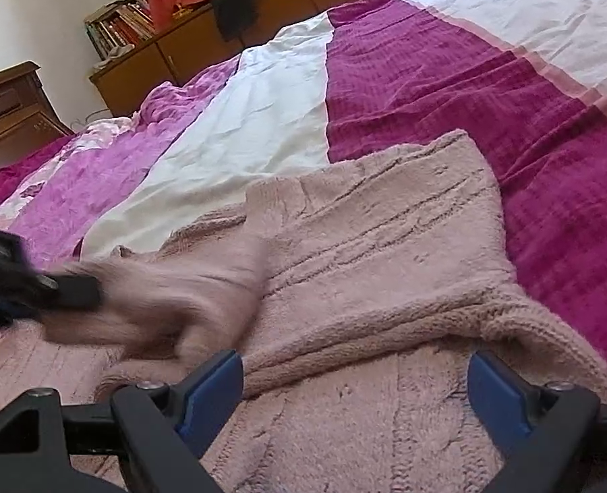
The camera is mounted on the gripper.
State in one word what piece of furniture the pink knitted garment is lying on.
Bed

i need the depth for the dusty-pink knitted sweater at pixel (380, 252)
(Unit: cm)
24.9 cm.

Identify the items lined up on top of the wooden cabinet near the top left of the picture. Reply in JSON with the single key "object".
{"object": "books"}

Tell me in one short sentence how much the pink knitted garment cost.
I can't tell what it cost from the photo.

